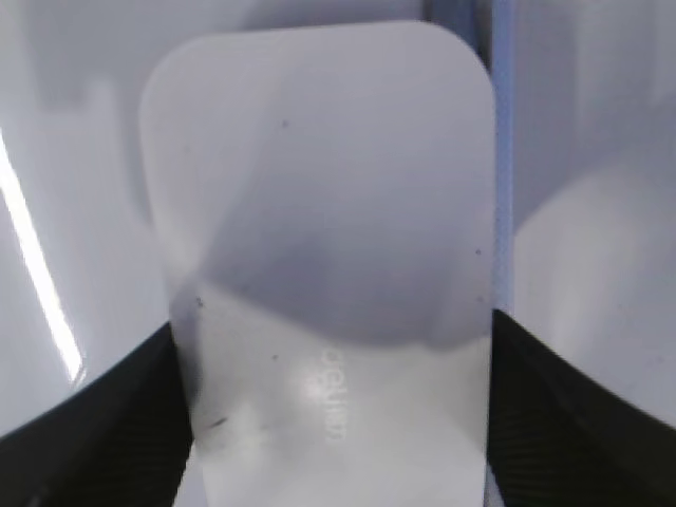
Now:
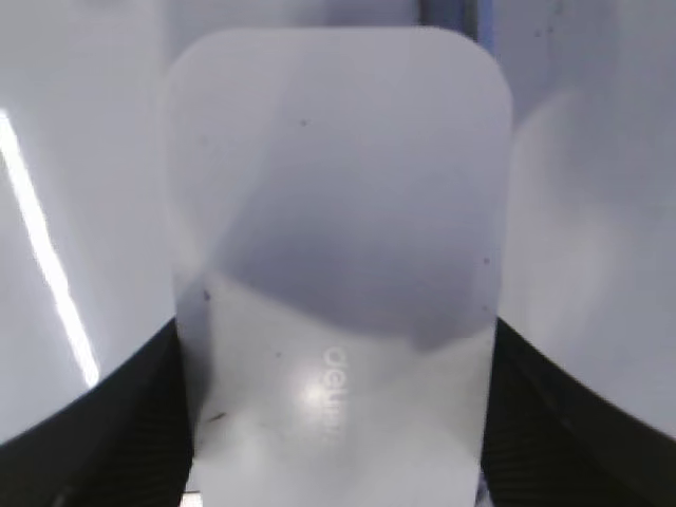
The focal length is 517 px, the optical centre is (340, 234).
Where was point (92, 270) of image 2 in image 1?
[16, 256]
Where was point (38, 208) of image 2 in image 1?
out of view
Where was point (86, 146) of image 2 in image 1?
[2, 100]
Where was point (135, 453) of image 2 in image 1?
on the gripper
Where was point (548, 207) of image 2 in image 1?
[566, 180]
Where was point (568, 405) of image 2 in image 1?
on the gripper
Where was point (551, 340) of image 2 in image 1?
[567, 341]
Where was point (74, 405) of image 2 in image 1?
on the gripper
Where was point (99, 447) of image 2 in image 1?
on the gripper
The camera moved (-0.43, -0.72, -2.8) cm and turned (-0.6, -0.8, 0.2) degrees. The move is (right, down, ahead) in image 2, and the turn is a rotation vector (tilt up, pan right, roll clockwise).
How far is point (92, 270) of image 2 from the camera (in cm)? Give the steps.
Match in image 1: (16, 256)
Lens distortion: small
Corrected for the turn = (16, 256) rotated by (0.6, 0.8, -0.2) degrees = (26, 252)
Parallax in x = 26 - 92 = -66 px
Pixels from centre = 26 - 340 = -314 px
Depth = (focal length * move right - pixels from centre * move ahead) / parallax = (517 * (-0.43) - (-314) * (-2.8)) / (-66) = (-222.31 - 879.2) / (-66) = -1101.51 / (-66) = 16.7 cm
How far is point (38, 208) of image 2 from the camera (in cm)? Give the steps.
Match in image 1: out of view, so can't triangulate
Depth by eye ≈ 16.3 cm
